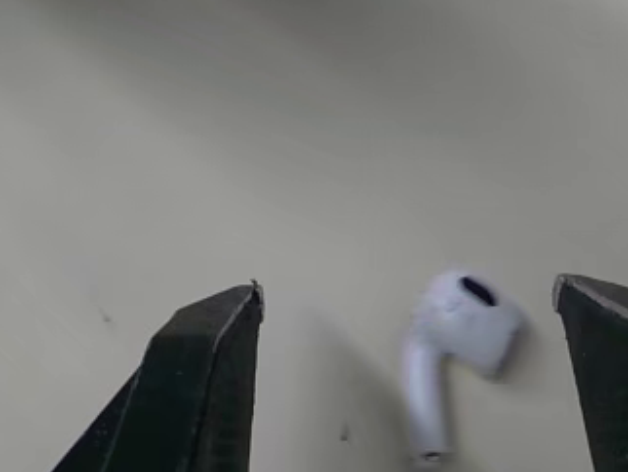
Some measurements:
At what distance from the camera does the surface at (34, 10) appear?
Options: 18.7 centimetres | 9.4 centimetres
18.7 centimetres
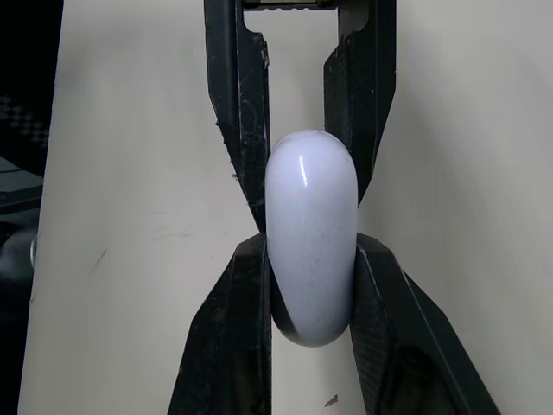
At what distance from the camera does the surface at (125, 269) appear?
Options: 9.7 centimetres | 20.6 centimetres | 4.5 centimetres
20.6 centimetres
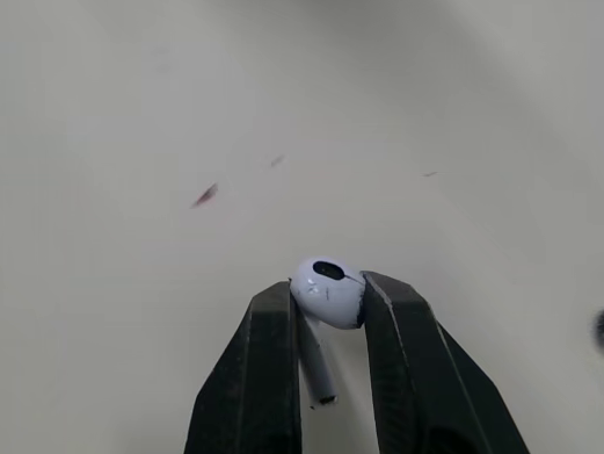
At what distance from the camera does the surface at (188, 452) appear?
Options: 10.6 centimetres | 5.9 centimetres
5.9 centimetres
